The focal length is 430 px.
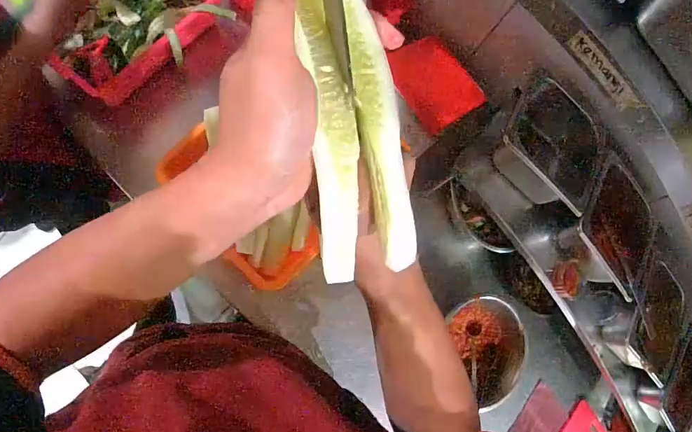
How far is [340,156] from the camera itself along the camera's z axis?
24.5 cm

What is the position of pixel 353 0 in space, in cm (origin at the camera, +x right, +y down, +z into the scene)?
(1.1, -11.8, 21.9)

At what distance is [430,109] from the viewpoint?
718mm

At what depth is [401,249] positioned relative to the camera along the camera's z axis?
27.2 cm

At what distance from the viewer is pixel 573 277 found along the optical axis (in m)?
0.61

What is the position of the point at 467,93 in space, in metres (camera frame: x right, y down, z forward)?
(0.227, -0.217, 0.737)

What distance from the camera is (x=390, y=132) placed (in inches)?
9.84

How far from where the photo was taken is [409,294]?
34.5cm

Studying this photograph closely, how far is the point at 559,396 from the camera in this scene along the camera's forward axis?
2.394 feet

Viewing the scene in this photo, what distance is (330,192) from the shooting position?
253mm

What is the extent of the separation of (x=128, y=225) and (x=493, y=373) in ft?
2.02

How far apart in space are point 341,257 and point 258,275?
30.8cm

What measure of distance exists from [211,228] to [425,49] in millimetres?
649

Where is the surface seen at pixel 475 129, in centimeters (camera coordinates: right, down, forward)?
(23.5, -15.1, 73.4)

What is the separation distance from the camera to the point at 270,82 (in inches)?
7.47
